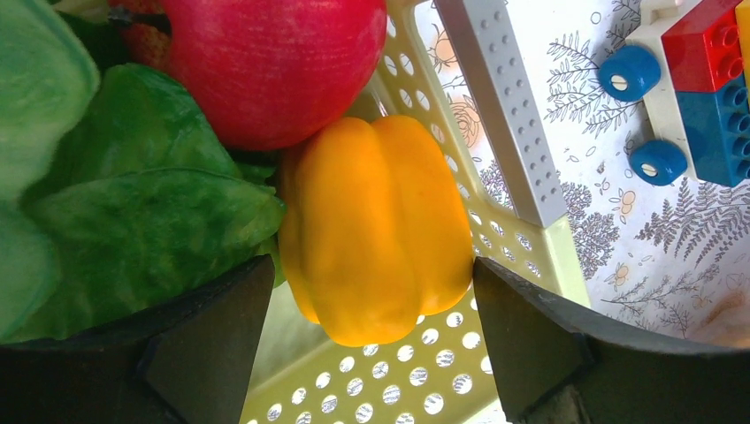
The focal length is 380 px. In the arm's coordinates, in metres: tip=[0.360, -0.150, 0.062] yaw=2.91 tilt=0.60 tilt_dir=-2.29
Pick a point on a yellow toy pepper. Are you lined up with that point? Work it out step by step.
Yellow toy pepper: at (376, 221)
Where the gripper would land if lowered vertically: (371, 263)
Gap right in the picture: about -0.004 m
Gap up in the picture: about 0.025 m
Picture right, in the arm's axes = (cos(yaw), sin(yaw)) = (cos(2.91), sin(2.91)) = (-0.973, 0.230)
Picture up, in the arm's axes = (-sin(yaw), cos(yaw)) = (-0.230, -0.973)
Move = gap right * picture right + gap up * picture up = -0.004 * (-0.973, 0.230) + 0.025 * (-0.230, -0.973) = (-0.002, -0.025) m
Target = tip + move = (0.360, -0.150) + (-0.002, -0.025) = (0.358, -0.175) m
Length of the move = sqrt((-0.002)^2 + (-0.025)^2) = 0.025 m
Lined up (within 0.02 m)? 0.025 >= 0.02, so no
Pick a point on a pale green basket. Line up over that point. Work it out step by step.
Pale green basket: at (416, 371)
Where the gripper would land if lowered vertically: (371, 263)
Gap right in the picture: about 0.022 m
Gap up in the picture: about -0.060 m
Picture right, in the arm's axes = (cos(yaw), sin(yaw)) = (cos(2.91), sin(2.91)) = (-0.973, 0.230)
Picture up, in the arm's axes = (-sin(yaw), cos(yaw)) = (-0.230, -0.973)
Move = gap right * picture right + gap up * picture up = 0.022 * (-0.973, 0.230) + (-0.060) * (-0.230, -0.973) = (-0.008, 0.063) m
Target = tip + move = (0.360, -0.150) + (-0.008, 0.063) = (0.352, -0.087) m
Length of the move = sqrt((-0.008)^2 + 0.063^2) = 0.064 m
Lined up to begin with (within 0.02 m)? 0.064 >= 0.02, so no
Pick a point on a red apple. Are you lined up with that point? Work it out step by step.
Red apple: at (274, 62)
Where the gripper would land if lowered vertically: (371, 263)
Gap right in the picture: about -0.033 m
Gap up in the picture: about 0.072 m
Picture right, in the arm's axes = (cos(yaw), sin(yaw)) = (cos(2.91), sin(2.91)) = (-0.973, 0.230)
Picture up, in the arm's axes = (-sin(yaw), cos(yaw)) = (-0.230, -0.973)
Move = gap right * picture right + gap up * picture up = -0.033 * (-0.973, 0.230) + 0.072 * (-0.230, -0.973) = (0.016, -0.078) m
Target = tip + move = (0.360, -0.150) + (0.016, -0.078) = (0.376, -0.228) m
Length of the move = sqrt(0.016^2 + (-0.078)^2) = 0.080 m
Lined up (within 0.02 m)? 0.080 >= 0.02, so no
